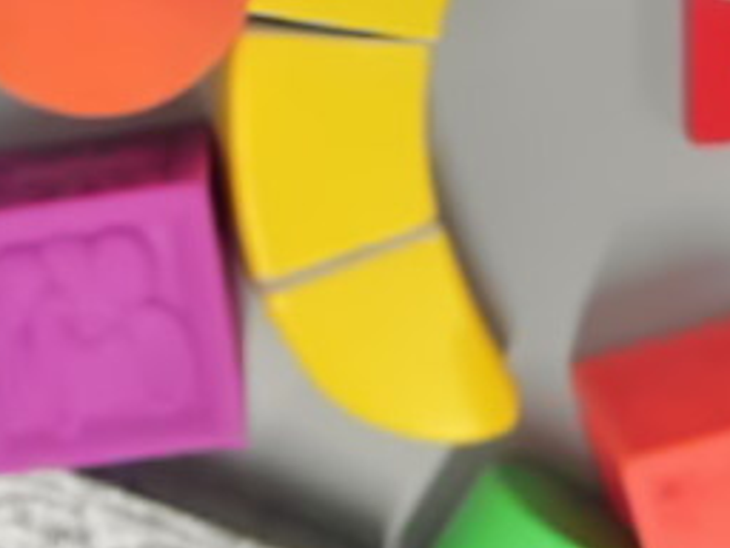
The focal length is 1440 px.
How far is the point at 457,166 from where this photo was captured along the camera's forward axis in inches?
12.51

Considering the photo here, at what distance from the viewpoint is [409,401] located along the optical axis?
30.7 cm

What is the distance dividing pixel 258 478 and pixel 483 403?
5.5 cm

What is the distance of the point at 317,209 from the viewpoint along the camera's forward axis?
28.6cm

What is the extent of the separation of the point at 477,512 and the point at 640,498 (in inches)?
1.65

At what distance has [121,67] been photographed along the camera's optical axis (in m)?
0.245

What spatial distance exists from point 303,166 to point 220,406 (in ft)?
0.153

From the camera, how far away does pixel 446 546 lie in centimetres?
32.7

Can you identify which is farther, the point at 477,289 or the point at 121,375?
the point at 477,289

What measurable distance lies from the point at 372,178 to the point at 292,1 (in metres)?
0.037

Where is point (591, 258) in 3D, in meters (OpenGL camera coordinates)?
(0.048, 0.003, -0.327)

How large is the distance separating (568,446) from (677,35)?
0.091 metres

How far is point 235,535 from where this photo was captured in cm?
31.2

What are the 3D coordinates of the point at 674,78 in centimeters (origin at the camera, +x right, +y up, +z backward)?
(6.2, 3.9, -31.7)

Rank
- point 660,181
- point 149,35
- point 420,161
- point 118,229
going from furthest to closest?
point 660,181 > point 420,161 > point 118,229 > point 149,35

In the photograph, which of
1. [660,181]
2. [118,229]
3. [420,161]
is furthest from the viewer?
[660,181]

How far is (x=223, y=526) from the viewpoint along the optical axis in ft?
1.026

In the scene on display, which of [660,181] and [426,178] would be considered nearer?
[426,178]

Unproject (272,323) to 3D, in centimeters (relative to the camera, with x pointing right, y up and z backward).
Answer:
(-1.9, -1.1, -32.1)

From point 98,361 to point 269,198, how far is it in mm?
43

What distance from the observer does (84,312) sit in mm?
269

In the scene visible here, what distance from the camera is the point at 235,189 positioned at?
0.939 feet

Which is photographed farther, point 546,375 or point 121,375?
point 546,375
